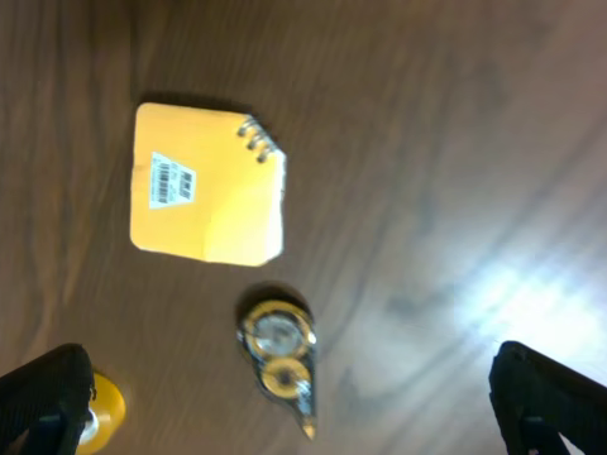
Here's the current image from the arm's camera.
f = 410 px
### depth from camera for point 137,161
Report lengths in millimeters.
~217 millimeters

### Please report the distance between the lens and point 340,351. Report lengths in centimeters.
~25.7 centimeters

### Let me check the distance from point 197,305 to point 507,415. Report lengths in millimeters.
~198 millimeters

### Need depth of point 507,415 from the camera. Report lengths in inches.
~3.6 inches

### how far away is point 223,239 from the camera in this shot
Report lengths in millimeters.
~219 millimeters

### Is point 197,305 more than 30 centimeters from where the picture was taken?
no

